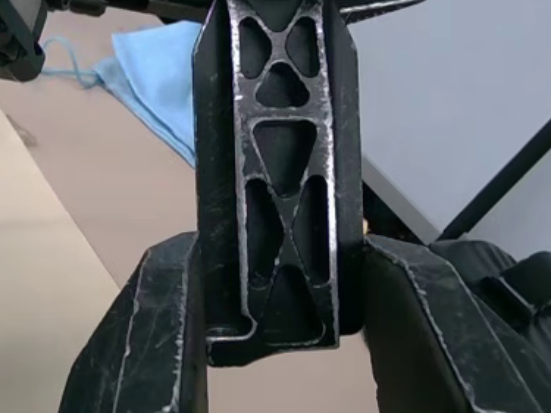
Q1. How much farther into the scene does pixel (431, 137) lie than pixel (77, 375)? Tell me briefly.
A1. Around 76.0 centimetres, I think.

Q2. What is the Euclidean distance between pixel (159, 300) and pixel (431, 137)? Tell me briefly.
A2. Somewhere around 79.5 centimetres.

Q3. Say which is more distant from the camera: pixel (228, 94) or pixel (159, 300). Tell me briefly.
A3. Pixel (228, 94) lies farther out.

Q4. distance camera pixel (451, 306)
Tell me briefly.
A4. Pixel (451, 306) sits about 7.3 centimetres away.

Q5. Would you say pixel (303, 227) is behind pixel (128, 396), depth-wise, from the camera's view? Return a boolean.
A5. true

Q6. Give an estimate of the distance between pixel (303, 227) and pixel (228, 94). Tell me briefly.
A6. They're about 2.6 centimetres apart.

